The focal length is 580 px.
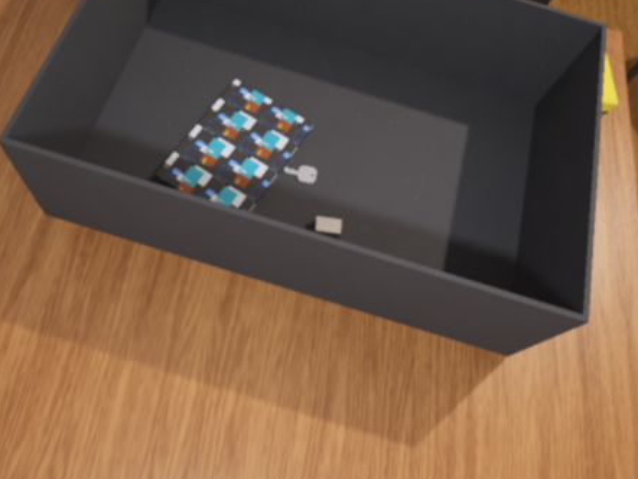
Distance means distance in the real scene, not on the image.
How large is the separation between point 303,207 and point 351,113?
0.168 metres

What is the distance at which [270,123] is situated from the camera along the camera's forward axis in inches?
30.90

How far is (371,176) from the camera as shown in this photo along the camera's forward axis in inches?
31.10

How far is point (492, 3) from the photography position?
740 mm

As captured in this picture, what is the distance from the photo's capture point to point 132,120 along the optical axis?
764 millimetres

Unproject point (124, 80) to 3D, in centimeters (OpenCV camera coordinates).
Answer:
(-27.0, -22.2, 78.6)

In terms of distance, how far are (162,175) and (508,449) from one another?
535 mm

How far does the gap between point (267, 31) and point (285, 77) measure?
0.087 metres

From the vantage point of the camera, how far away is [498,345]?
69.7 cm

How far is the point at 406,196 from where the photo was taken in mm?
787

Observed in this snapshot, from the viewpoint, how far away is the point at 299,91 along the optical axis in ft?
2.708

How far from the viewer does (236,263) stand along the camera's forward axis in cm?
67.7

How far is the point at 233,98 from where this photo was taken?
2.593ft

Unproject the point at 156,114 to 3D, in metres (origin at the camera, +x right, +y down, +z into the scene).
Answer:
(-0.221, -0.170, 0.773)

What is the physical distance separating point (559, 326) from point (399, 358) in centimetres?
18.9

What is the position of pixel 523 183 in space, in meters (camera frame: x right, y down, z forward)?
(0.288, -0.079, 0.825)
